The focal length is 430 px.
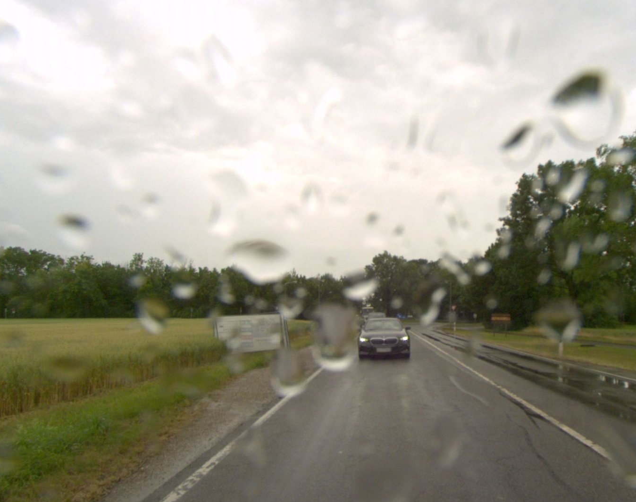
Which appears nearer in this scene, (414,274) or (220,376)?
(220,376)

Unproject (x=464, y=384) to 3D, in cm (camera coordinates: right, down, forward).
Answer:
(339, 305, 922)

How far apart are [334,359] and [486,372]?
6.44 m

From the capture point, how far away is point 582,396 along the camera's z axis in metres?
7.56

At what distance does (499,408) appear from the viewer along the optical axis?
6.68m

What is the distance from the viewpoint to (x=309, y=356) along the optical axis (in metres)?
19.7

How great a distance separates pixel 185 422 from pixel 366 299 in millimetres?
69415

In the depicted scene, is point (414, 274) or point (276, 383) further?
point (414, 274)

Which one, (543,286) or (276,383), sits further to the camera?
(543,286)

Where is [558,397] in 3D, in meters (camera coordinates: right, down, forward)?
(4.76, 2.83, 7.57)

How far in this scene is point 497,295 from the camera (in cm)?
4299

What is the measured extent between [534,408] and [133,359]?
10.7 meters

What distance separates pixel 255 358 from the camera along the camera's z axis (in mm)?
17859

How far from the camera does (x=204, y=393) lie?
32.5ft

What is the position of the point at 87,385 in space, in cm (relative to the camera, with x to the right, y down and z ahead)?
(-531, 319, 1053)

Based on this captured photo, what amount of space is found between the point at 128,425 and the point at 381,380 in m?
5.82

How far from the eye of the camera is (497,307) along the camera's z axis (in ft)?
150

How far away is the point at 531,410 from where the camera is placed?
6401 millimetres

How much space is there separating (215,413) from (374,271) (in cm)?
6508

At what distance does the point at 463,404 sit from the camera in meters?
7.15

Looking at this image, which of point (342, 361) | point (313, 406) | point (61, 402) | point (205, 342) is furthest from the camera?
point (205, 342)

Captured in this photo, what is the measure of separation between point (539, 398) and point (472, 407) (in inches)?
66.9

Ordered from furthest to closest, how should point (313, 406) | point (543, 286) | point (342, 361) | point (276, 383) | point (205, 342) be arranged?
point (543, 286), point (205, 342), point (342, 361), point (276, 383), point (313, 406)
